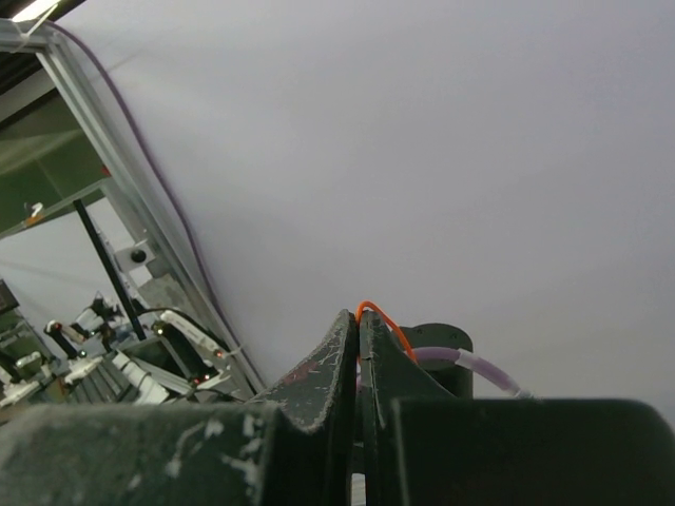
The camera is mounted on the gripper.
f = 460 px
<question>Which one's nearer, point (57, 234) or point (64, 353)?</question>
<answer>Of point (64, 353) and point (57, 234), the one nearer the lens is point (64, 353).</answer>
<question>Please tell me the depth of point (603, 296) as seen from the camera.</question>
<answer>The estimated depth of point (603, 296) from the camera is 63.4 cm.</answer>
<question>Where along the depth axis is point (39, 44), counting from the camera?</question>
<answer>The distance from the camera to point (39, 44) is 67.7 cm.</answer>
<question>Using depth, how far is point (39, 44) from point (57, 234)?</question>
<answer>Between point (39, 44) and point (57, 234), the distance is 310.9 cm.</answer>
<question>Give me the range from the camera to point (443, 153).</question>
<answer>Point (443, 153) has a depth from the camera of 62.0 cm.</answer>
